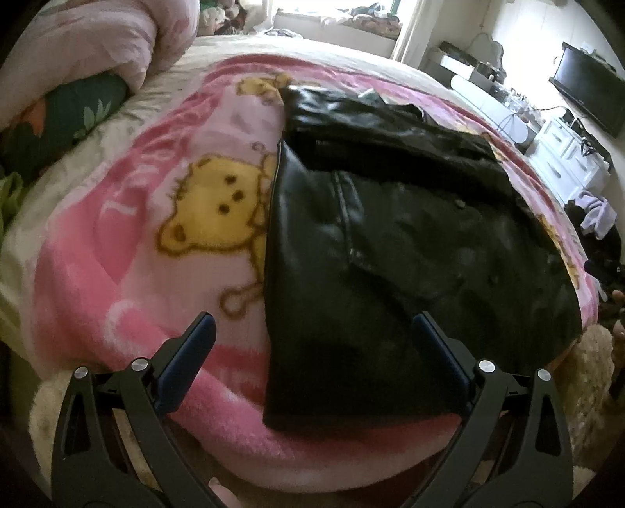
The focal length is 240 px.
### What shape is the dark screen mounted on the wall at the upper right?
The screen is rectangular.

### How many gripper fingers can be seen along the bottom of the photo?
There are two gripper fingers.

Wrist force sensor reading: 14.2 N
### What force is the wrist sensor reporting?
14.2 N

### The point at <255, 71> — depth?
493mm.

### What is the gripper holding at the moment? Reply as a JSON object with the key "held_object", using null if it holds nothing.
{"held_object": null}

